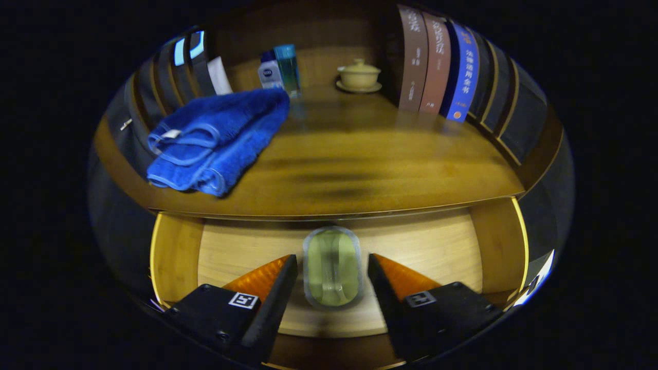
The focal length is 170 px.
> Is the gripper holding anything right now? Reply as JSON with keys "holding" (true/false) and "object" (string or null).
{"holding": false, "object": null}
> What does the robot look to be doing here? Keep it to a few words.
reaching for a container in a drawer
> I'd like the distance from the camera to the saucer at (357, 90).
Depth: 247 millimeters.
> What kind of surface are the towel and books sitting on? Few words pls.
a brown wooden tabletop
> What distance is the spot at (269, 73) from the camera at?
Roughly 230 millimeters from the viewpoint.
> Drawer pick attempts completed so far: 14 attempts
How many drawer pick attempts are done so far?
14 drawer pick attempts have been completed so far.
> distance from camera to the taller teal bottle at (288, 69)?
215 millimeters, roughly.
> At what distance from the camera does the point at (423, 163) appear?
It's roughly 146 millimeters from the lens.
